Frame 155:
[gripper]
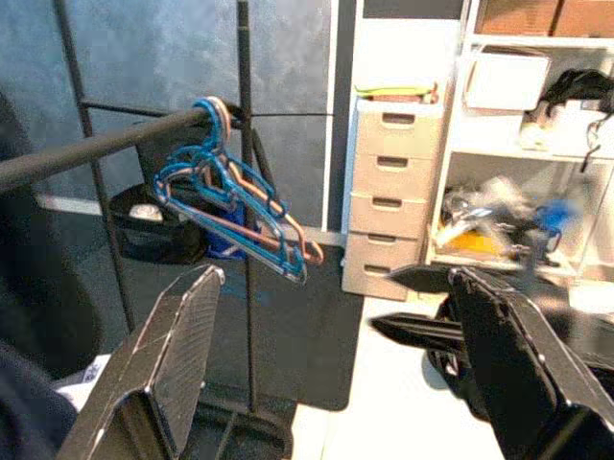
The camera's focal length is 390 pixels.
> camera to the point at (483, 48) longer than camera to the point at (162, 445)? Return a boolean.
True
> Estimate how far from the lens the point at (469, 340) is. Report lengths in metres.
0.099 m.
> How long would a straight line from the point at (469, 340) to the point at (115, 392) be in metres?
0.081 m.
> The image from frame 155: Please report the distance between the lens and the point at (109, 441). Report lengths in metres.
0.061 m.
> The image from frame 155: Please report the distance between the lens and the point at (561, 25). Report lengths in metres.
1.171 m.
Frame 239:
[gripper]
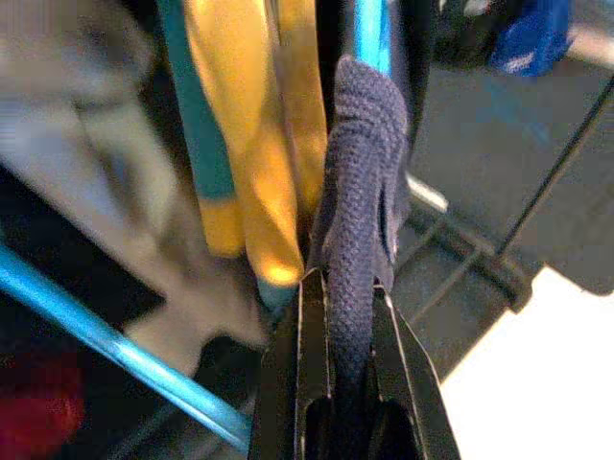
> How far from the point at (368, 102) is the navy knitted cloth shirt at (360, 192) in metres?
0.021 m.
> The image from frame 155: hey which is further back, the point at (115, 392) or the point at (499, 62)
The point at (499, 62).
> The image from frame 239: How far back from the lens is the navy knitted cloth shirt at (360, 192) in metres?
0.078 m.
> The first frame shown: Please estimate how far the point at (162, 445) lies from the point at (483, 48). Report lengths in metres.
1.443 m.
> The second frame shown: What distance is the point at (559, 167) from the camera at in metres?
0.650 m.
